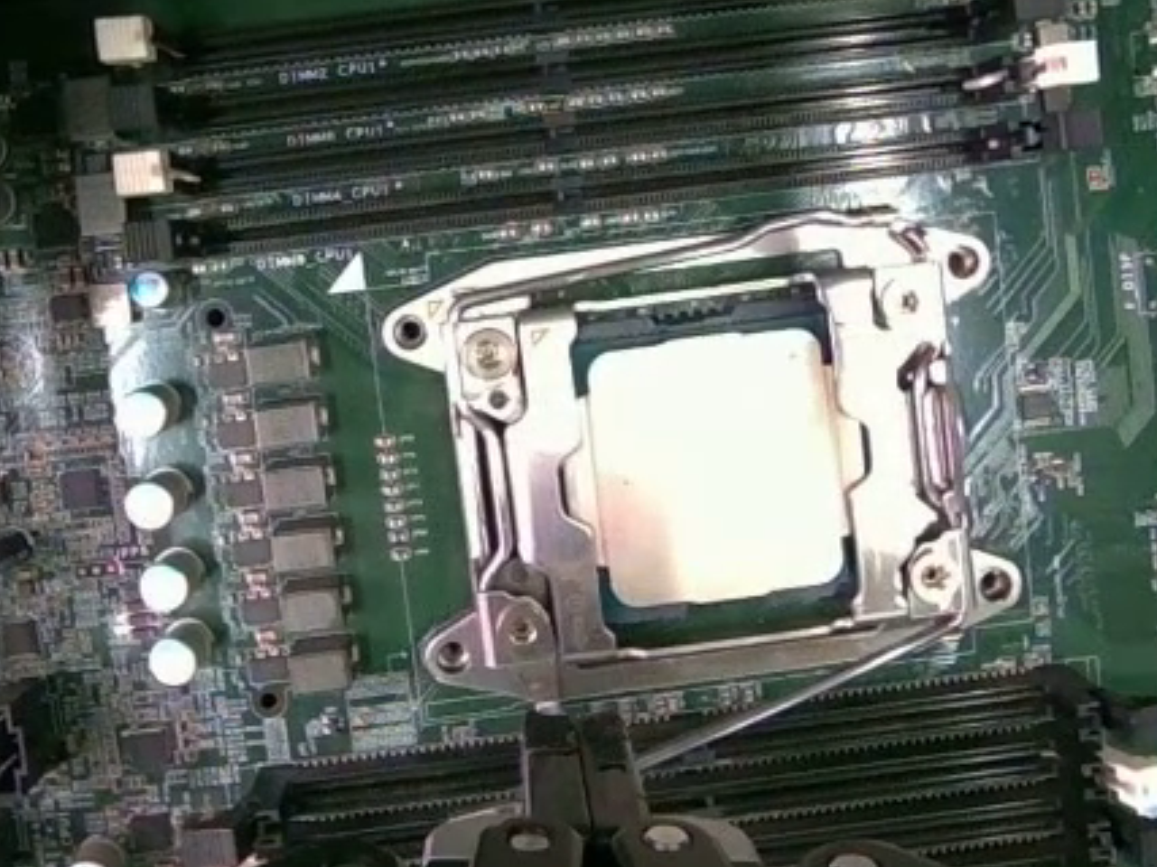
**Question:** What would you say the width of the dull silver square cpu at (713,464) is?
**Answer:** approx. 40 millimeters

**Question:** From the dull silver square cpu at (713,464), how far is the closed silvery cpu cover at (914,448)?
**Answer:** approx. 34 millimeters

